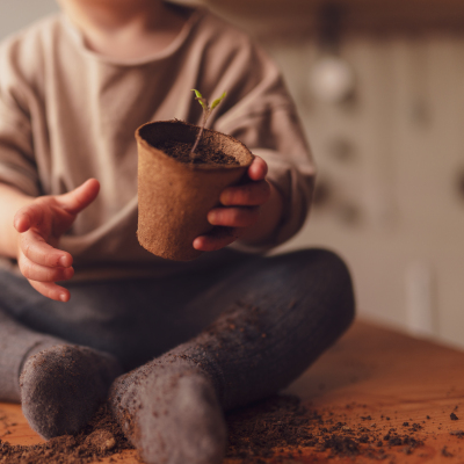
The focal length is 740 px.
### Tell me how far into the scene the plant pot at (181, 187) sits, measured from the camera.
43.6 centimeters

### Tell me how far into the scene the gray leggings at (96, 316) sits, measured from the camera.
63.2 centimeters

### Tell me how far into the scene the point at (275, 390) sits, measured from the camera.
54.1 centimeters

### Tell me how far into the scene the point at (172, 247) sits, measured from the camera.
47.1 centimeters

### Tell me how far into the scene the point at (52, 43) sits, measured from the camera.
67.1 centimeters

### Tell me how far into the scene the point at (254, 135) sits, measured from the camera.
62.0 centimeters

